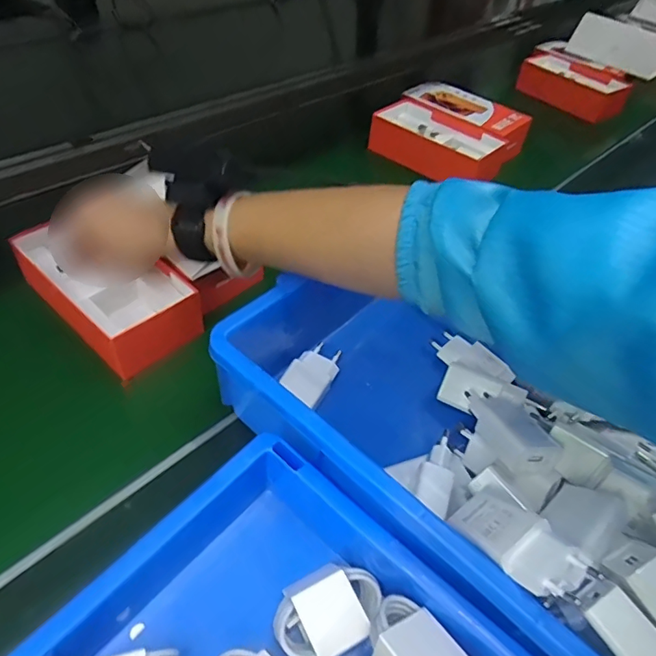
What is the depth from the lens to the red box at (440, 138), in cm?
74.8
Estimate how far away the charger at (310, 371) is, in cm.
43.0
